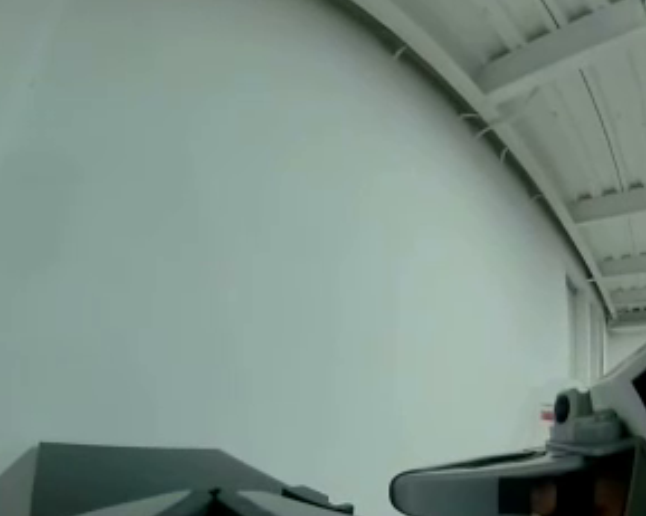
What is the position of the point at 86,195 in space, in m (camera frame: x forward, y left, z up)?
(0.564, 0.453, 0.146)

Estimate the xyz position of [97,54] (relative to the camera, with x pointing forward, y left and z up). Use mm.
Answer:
(649, 486, 521)

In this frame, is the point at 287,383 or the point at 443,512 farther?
the point at 287,383

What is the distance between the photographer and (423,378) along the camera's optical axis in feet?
3.965

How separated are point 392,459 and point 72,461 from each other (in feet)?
3.218

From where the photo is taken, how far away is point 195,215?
72.9 cm

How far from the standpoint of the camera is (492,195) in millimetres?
2045

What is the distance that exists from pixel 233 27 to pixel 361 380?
1146 millimetres

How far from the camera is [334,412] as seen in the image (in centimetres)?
89.0

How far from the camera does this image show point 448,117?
6.162 ft

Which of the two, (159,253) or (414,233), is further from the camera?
(414,233)

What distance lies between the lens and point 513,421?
1.792m

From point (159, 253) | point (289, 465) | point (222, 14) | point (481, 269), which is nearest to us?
point (159, 253)

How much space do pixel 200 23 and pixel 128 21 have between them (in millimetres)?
222

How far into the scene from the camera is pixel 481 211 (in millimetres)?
1861

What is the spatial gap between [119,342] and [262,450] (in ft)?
1.408

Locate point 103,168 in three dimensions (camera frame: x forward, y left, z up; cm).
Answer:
(60.3, 43.4, 20.7)

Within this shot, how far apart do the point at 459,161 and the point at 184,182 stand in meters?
1.505

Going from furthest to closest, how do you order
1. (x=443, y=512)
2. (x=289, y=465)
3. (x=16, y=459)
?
(x=289, y=465)
(x=16, y=459)
(x=443, y=512)

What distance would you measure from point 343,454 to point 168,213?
0.800m

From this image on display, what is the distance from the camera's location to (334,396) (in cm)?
90.0

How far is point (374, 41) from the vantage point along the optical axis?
1.563m

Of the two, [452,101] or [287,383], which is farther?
[452,101]
